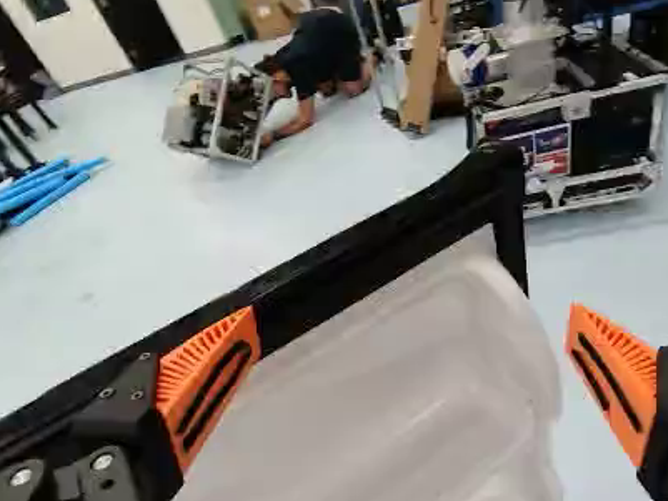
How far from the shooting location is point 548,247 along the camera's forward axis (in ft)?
3.963

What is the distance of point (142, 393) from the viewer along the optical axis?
0.137 meters

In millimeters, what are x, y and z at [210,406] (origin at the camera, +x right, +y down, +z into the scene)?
(-42, 56, 155)

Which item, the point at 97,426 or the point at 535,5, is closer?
the point at 97,426

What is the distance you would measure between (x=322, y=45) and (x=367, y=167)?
1045 millimetres

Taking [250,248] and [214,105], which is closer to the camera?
[250,248]

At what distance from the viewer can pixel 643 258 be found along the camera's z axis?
3.394 ft

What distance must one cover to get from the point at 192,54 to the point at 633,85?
6580mm

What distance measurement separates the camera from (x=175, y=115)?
2426 mm

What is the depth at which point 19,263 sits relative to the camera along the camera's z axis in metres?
2.438

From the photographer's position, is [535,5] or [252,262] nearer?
[535,5]

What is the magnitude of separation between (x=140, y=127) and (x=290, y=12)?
294.2 centimetres

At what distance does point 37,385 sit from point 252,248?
2.704 feet

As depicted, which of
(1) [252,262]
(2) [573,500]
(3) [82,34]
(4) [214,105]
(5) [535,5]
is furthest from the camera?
(3) [82,34]

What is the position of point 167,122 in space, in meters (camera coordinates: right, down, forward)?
(-0.935, -0.743, 2.472)

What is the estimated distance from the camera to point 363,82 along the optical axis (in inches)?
112.96

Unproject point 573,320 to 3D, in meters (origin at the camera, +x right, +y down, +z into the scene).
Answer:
(0.105, 0.032, 0.160)

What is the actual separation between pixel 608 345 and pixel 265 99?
98.98 inches

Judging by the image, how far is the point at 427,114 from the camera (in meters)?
2.040

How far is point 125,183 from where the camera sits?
2.924m

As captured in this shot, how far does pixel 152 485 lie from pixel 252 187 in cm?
221.2

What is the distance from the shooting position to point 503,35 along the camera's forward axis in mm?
1112

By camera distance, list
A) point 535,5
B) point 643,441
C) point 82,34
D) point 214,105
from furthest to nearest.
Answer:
point 82,34 > point 214,105 > point 535,5 > point 643,441
